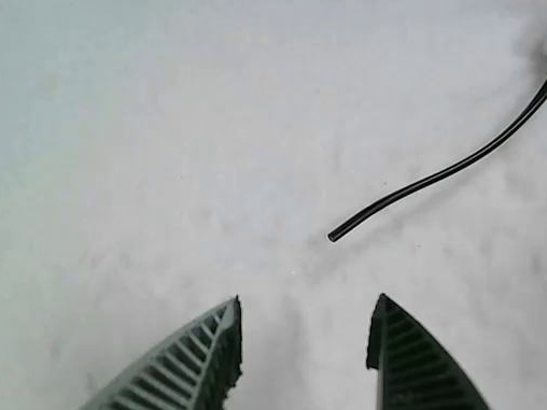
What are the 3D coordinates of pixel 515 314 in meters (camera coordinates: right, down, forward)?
(0.074, 0.034, 0.153)

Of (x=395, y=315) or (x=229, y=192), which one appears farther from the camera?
(x=229, y=192)

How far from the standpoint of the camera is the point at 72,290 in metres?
0.192

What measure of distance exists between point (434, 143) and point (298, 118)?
2.15 inches

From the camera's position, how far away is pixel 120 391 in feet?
0.293

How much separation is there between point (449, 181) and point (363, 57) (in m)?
0.068

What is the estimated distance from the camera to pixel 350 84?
0.207m

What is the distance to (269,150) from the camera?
20.2 centimetres

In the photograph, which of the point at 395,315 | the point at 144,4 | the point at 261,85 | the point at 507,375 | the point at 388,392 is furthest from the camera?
the point at 144,4

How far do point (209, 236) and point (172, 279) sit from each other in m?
0.022

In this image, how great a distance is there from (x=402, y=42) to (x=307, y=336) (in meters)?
0.129

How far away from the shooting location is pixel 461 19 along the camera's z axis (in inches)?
8.23

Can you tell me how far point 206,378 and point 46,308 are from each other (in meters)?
0.123

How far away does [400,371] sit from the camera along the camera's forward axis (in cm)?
9.7

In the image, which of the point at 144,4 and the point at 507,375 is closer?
the point at 507,375

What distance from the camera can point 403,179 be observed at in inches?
7.20

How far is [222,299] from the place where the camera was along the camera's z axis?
176mm

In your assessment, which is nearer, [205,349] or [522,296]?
[205,349]

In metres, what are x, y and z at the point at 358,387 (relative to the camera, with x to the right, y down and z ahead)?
(0.026, 0.057, 0.153)

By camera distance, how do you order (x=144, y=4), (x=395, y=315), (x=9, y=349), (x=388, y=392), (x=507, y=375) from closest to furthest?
(x=388, y=392)
(x=395, y=315)
(x=507, y=375)
(x=9, y=349)
(x=144, y=4)

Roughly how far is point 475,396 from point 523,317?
74 millimetres

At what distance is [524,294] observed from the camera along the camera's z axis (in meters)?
0.155

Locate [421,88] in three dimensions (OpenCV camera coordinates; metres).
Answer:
(0.059, -0.046, 0.198)
